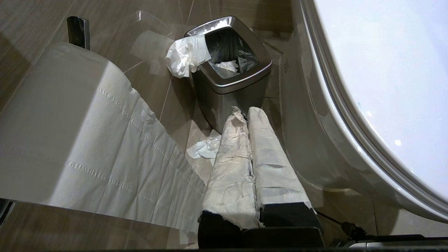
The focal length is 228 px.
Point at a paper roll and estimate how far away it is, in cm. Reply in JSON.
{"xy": [70, 122], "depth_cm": 14.0}
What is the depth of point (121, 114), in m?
0.18
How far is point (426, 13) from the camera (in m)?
0.40
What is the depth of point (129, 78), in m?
0.36
